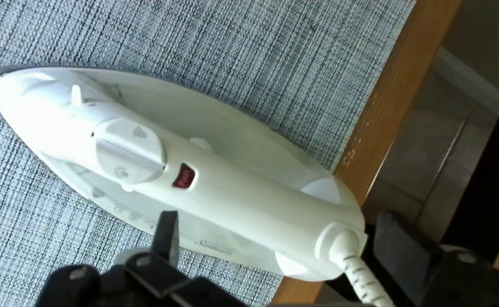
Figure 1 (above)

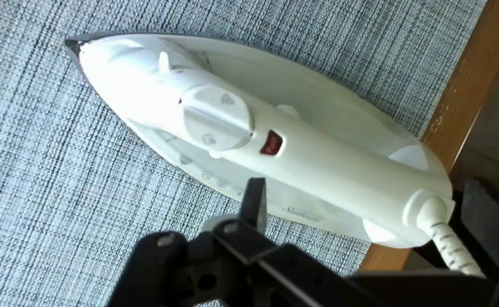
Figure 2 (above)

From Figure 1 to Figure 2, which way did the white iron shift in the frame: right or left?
right
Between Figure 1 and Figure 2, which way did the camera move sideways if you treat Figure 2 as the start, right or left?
right
